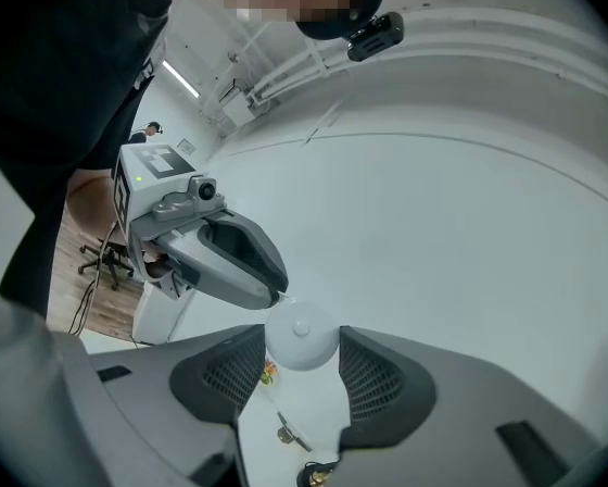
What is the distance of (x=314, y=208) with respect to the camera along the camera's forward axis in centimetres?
85.4

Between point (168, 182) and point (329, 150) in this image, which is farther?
point (329, 150)

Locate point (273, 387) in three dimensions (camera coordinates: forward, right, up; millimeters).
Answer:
(499, -120, -547)

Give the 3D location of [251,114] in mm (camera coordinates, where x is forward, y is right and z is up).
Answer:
(2575, -996, 2426)

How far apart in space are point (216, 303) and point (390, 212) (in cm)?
102.7

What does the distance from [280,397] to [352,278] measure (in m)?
0.521

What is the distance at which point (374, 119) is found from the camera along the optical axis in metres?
1.020

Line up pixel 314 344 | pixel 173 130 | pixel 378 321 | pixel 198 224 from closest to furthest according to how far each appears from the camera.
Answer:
pixel 314 344
pixel 198 224
pixel 378 321
pixel 173 130

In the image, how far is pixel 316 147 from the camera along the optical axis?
3.891ft

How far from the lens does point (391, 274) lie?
0.507 m

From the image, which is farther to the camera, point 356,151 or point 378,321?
point 356,151

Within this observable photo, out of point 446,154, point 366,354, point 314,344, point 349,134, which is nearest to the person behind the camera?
point 366,354

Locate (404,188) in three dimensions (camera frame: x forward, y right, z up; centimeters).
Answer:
(63.1, 43.6, 24.1)

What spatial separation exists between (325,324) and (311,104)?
2.659 meters

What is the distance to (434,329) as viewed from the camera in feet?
1.184

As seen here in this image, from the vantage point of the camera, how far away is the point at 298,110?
2.041 m

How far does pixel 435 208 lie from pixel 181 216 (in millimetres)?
737

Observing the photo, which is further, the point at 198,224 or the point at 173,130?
the point at 173,130

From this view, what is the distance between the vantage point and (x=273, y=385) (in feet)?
1.652

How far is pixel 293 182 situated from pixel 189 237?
3.437 ft

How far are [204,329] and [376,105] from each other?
2118 millimetres

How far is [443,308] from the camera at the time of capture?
375mm

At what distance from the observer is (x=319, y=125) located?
138.8 cm
